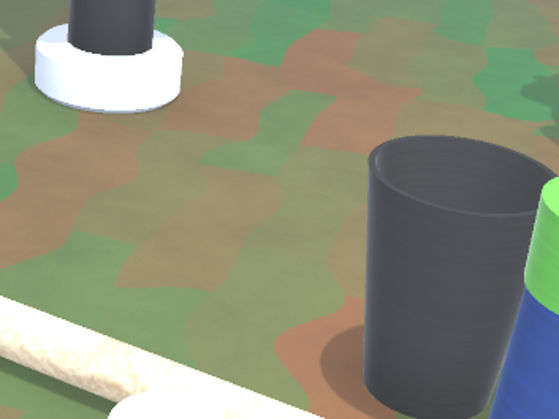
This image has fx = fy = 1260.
(1) How far does the camera sit from the cup at pixel [444, 269]?
A) 52.5 cm
B) 74.4 cm
Solution: A
(2) What depth does the camera see the point at [425, 335] at?
A) 88.9 cm
B) 145.1 cm
C) 236.9 cm
D) 54.4 cm
Solution: D
(3) how far away is the hammer at pixel [68, 348] from the camera in this shot
A) 54.6 cm
B) 275.3 cm
C) 93.6 cm
D) 160.5 cm
Solution: A
(4) What's the camera depth reading for the point at [165, 181]?
A) 153.5 cm
B) 76.5 cm
C) 108.4 cm
Solution: B
(5) Please tell me the depth of the point at [62, 331] as seen from the camera.
A) 93.5 cm
B) 32.5 cm
C) 158.6 cm
D) 55.1 cm
Solution: D
(6) Give the depth of the point at [247, 394] relative to the camera.
A) 52.4 cm
B) 91.0 cm
Solution: A
(7) Work out how far the point at [422, 158] is from the camera's viewpoint.
A) 89.7 cm
B) 58.4 cm
Solution: B
(8) Is the point at [179, 383] less than 70 cm away from where the picture was taken?
A) Yes
B) No
Solution: A
